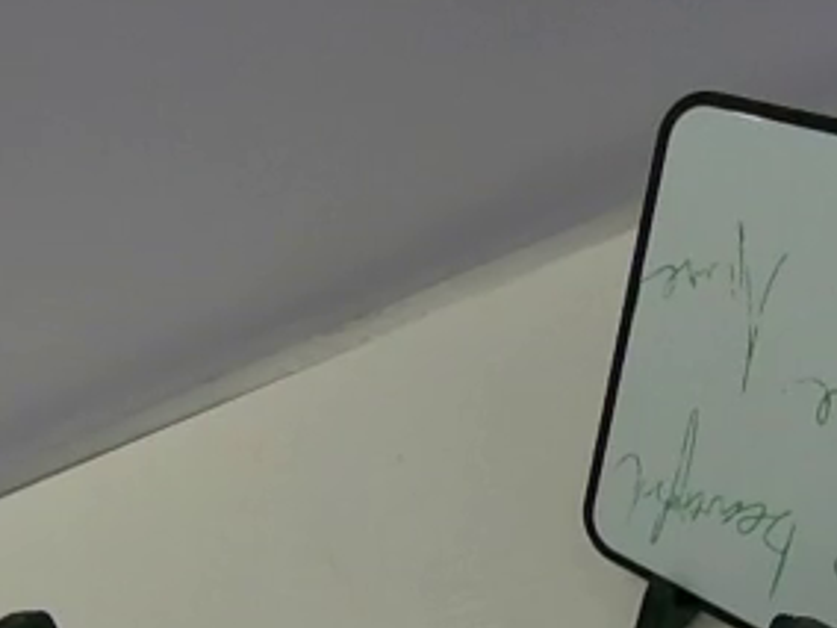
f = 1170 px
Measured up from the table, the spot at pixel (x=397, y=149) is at 9.5 cm.
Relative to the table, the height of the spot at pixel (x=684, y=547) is 3.9 cm.
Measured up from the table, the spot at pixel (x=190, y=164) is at 14.9 cm.
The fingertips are 37.6 cm off the table.
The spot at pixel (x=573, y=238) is 0.0 cm above the table.
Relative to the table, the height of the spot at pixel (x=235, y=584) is 0.0 cm.
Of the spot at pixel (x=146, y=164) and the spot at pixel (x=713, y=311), the spot at pixel (x=146, y=164) is higher.
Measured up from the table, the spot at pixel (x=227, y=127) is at 16.0 cm.
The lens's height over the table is 49.8 cm.
